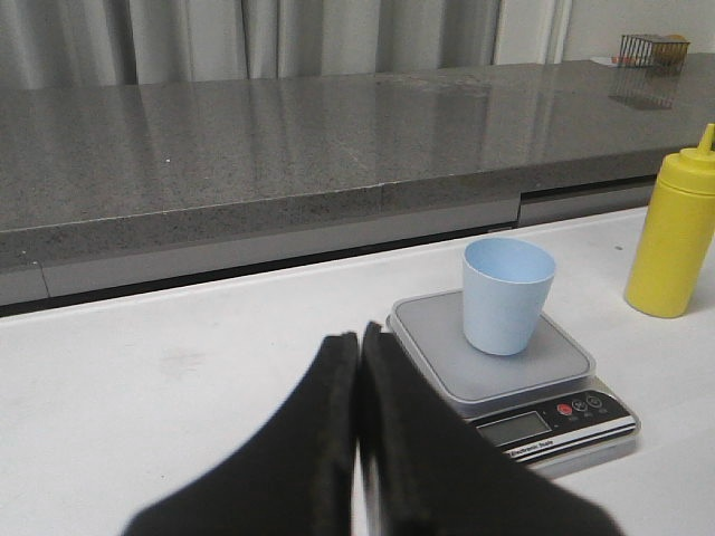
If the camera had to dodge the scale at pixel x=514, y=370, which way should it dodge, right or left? left
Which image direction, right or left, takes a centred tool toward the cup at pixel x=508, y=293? right
